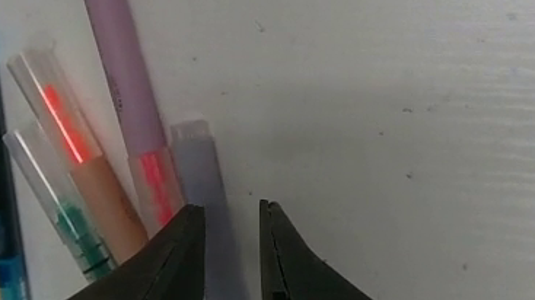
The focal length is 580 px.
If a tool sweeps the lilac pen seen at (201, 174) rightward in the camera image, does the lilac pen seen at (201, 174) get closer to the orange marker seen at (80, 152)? no
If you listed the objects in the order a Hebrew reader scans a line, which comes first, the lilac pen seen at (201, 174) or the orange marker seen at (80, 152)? the lilac pen
